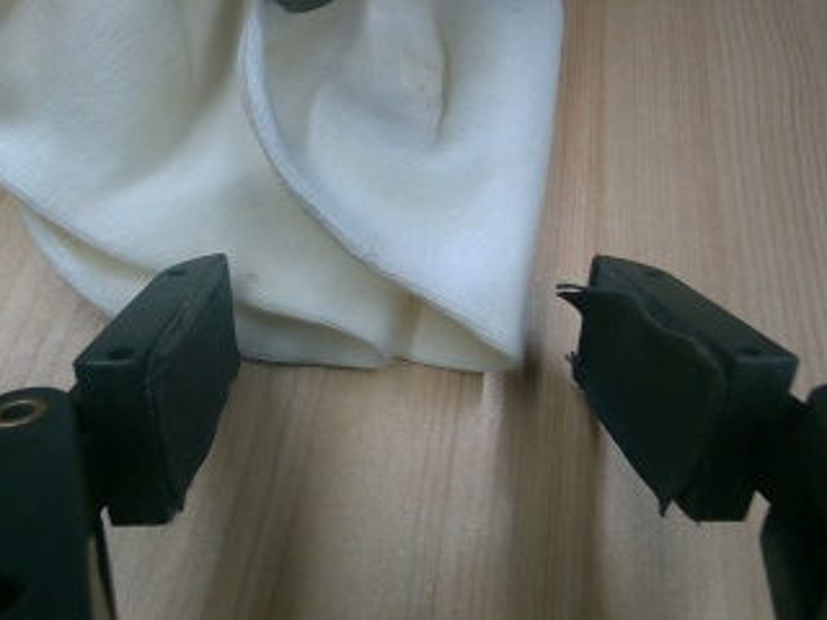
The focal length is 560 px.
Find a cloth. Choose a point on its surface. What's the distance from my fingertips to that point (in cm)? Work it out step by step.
Where the fingertips would meet: at (422, 320), depth ≈ 11.2 cm
Cloth: at (316, 143), depth ≈ 8.2 cm
Forward = object depth - fingertip depth = 8.2 - 11.2 = -3.0 cm
Right of the fingertips ≈ -1.8 cm
Down from the fingertips ≈ -2.7 cm
Total distance = √(forward² + right² + down²) = √((-3.0)² + (-1.8)² + (-2.7)²) = 4.4 cm
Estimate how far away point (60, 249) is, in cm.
8.8
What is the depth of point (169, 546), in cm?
9.1
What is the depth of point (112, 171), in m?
0.09
